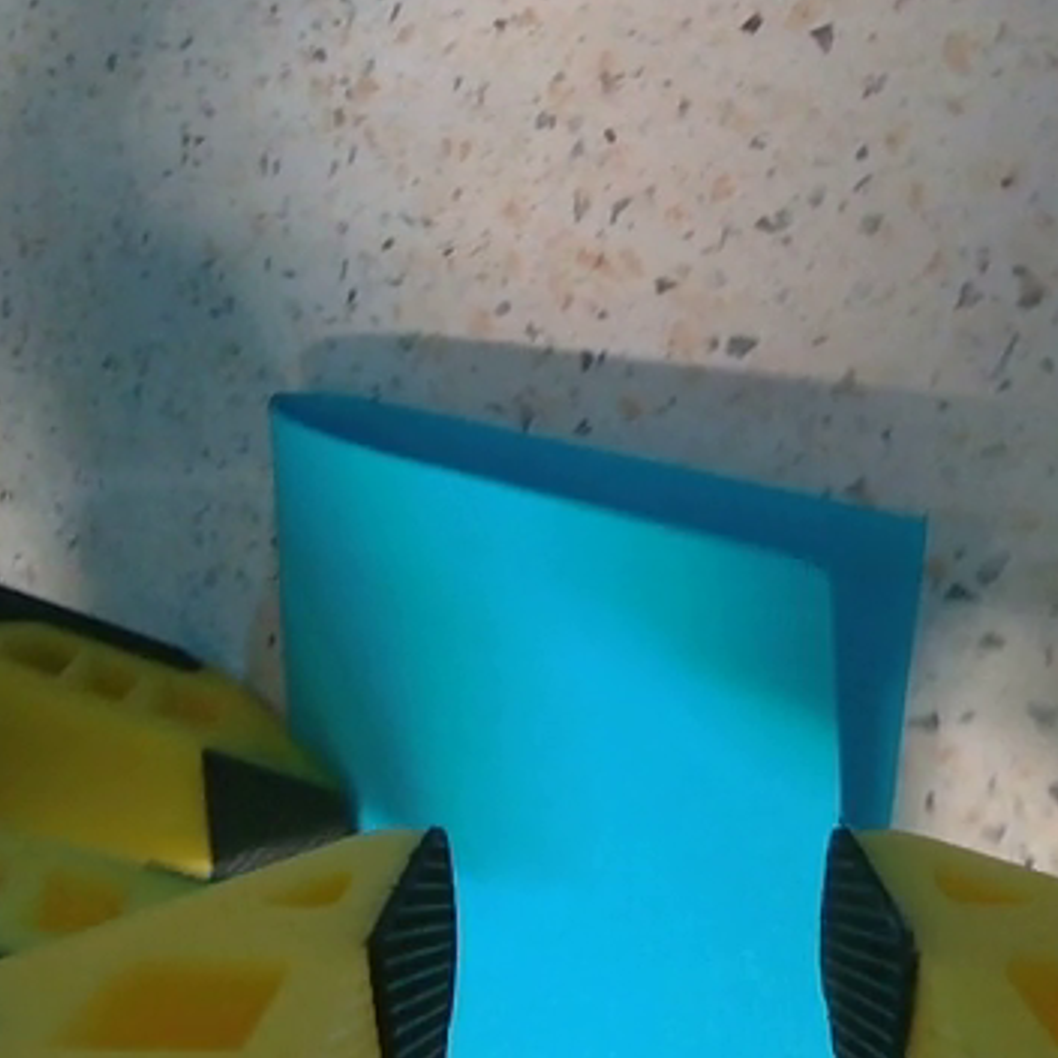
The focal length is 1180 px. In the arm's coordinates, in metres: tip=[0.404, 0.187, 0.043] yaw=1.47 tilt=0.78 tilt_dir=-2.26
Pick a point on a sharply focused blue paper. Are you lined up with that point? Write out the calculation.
Sharply focused blue paper: at (605, 665)
Where the gripper would land, going straight down: (823, 789)
Error right in the picture ≈ -0.026 m
Error up in the picture ≈ 0.008 m
Picture right, in the arm's axes = (cos(yaw), sin(yaw)) = (cos(1.47), sin(1.47)) = (0.101, 0.995)
Picture up, in the arm's axes = (-sin(yaw), cos(yaw)) = (-0.995, 0.101)
Move = error right × picture right + error up × picture up = -0.026 × (0.101, 0.995) + 0.008 × (-0.995, 0.101) = (-0.011, -0.025) m
Goal = tip + move = (0.404, 0.187) + (-0.011, -0.025) = (0.393, 0.162) m
Distance to move = √((-0.011)² + (-0.025)²) = 0.027 m
Lined up (within 0.02 m)? 0.027 ≥ 0.02, so no
